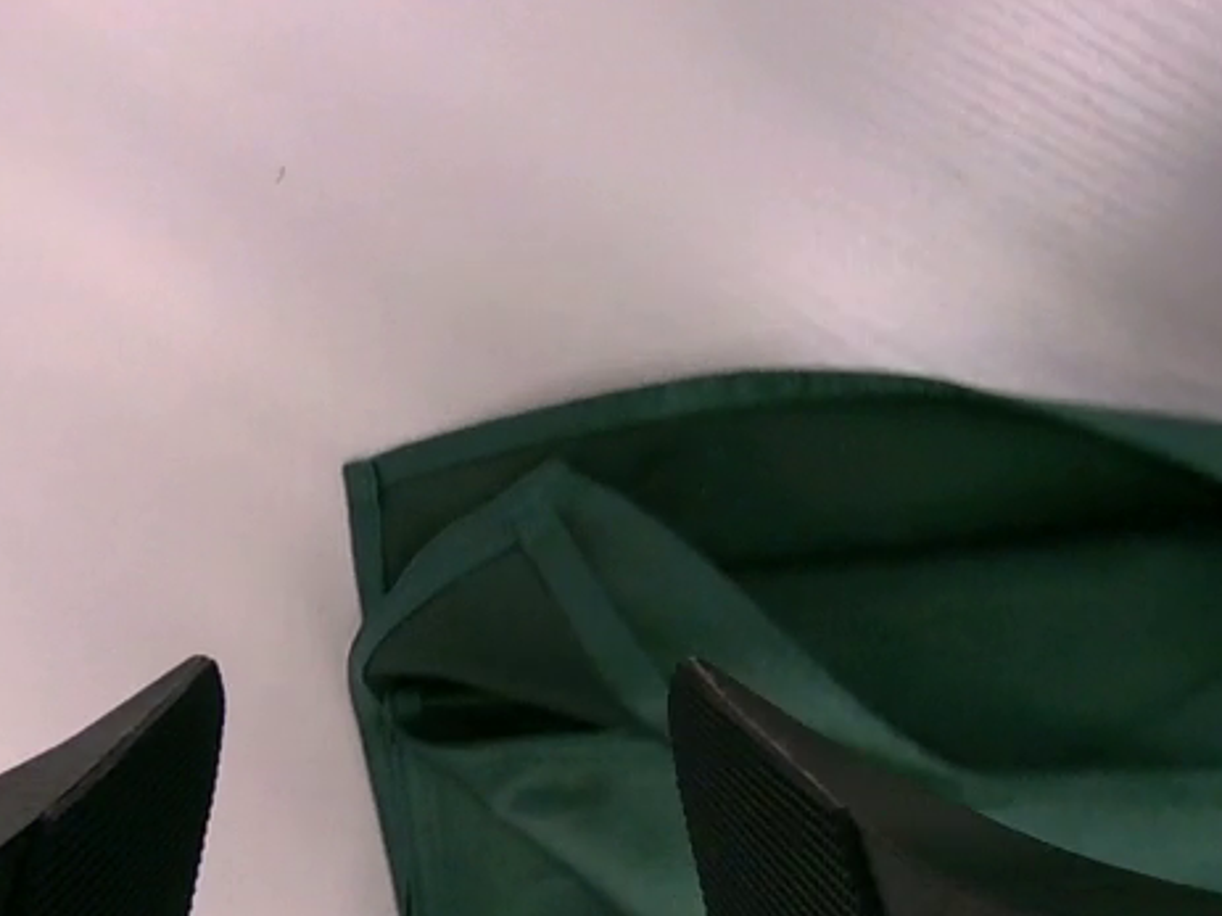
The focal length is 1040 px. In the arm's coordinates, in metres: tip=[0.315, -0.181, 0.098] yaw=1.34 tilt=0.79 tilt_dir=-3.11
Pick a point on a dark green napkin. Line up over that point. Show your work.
Dark green napkin: at (1041, 603)
Where the gripper would land: (519, 621)
Error right in the image ≈ 0.099 m
Error up in the image ≈ 0.005 m
Image right, in the arm's axes = (cos(yaw), sin(yaw)) = (cos(1.34), sin(1.34)) = (0.229, 0.973)
Image up, in the arm's axes = (-sin(yaw), cos(yaw)) = (-0.973, 0.229)
Move = error right × image right + error up × image up = 0.099 × (0.229, 0.973) + 0.005 × (-0.973, 0.229) = (0.018, 0.097) m
Goal = tip + move = (0.315, -0.181) + (0.018, 0.097) = (0.333, -0.084) m
Distance to move = √(0.018² + 0.097²) = 0.099 m
Lined up to begin with (within 0.02 m)? 0.099 ≥ 0.02, so no
